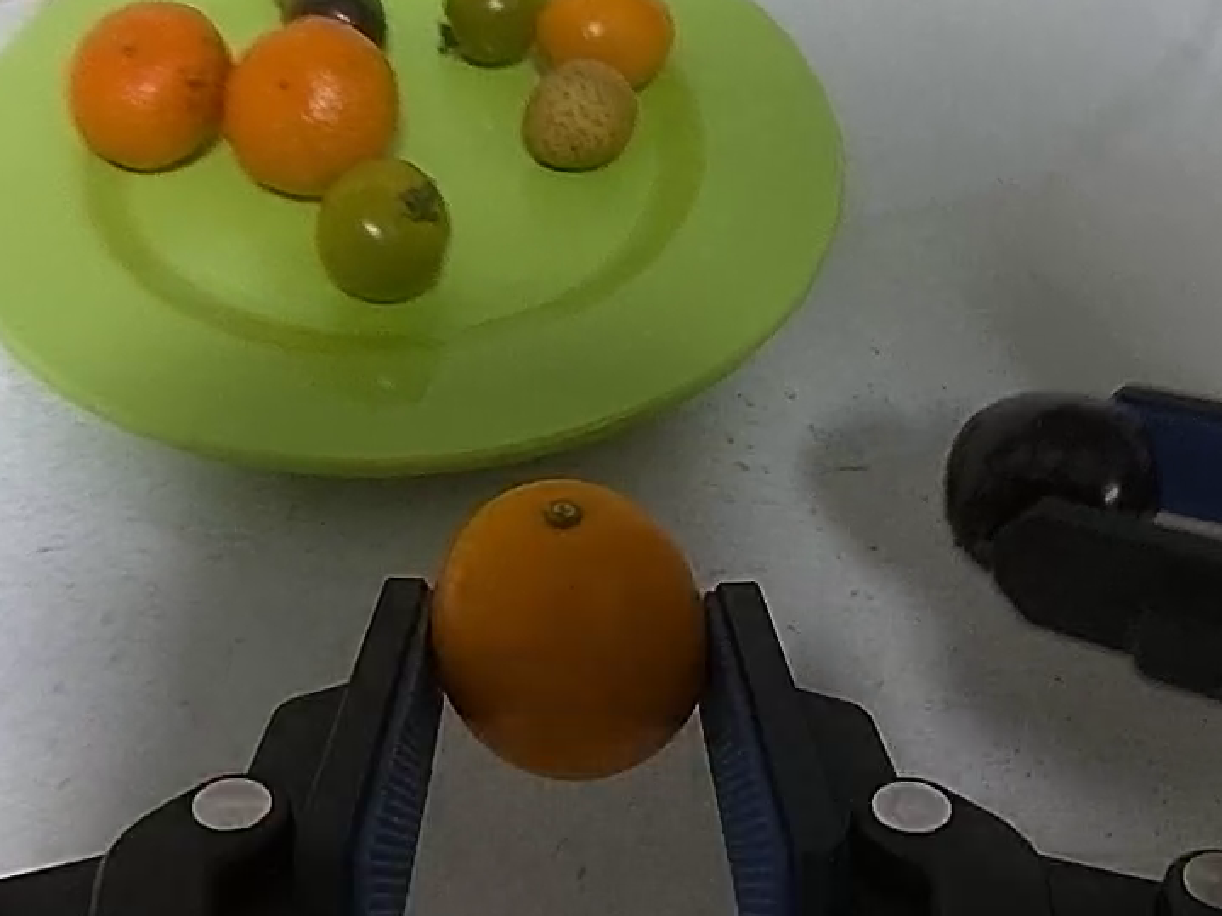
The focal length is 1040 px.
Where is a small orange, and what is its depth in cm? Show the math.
Position in the image: (566, 607)
Edge pixels: (568, 481), (568, 779)
Size in pixels = 779 - 481 = 298 px
Physical size ≈ 3.2 cm
Distance from the camera = focal length × physical size / size in pixels = 1040 × 3.2 / 298 = 11.2 cm
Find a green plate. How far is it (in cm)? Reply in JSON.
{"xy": [179, 308], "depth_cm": 20.3}
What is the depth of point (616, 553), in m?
0.105
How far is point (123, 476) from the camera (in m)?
0.187
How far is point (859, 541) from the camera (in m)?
0.194
